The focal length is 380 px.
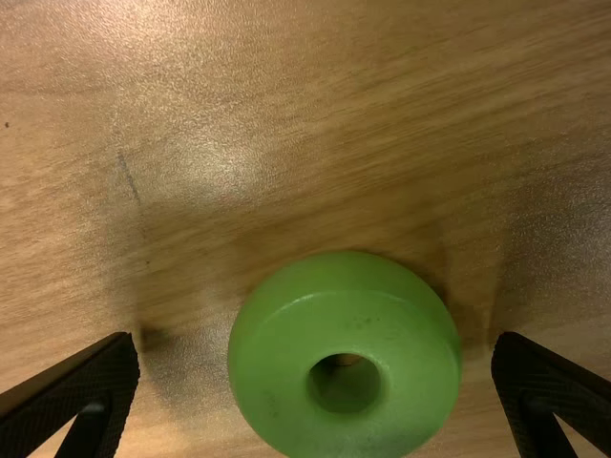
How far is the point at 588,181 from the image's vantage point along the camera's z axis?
0.084m

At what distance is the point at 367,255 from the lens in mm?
87

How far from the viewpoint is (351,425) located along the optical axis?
83 mm

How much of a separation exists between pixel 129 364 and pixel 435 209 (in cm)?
7.5

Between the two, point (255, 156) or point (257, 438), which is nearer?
point (255, 156)

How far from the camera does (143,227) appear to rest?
0.293 ft

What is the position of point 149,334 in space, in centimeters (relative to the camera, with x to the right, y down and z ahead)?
(-4.2, 2.9, 9.9)

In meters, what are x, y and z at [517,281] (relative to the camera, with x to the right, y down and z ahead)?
(0.052, 0.014, 0.092)

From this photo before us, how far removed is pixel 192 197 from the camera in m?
0.087

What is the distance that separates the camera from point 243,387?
0.081 m

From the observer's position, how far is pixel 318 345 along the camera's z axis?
3.01 inches

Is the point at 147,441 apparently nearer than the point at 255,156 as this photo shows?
No

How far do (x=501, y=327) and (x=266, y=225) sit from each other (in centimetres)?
6.6

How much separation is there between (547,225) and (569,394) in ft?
0.131

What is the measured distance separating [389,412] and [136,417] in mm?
74

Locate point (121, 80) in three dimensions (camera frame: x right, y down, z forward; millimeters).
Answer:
(-40, -31, 79)

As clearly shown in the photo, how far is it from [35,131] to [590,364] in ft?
0.492

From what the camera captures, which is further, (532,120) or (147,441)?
(147,441)

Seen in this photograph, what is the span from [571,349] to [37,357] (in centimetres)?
14.5

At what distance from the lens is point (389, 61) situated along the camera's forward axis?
0.077m

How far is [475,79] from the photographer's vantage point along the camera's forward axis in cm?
7.8
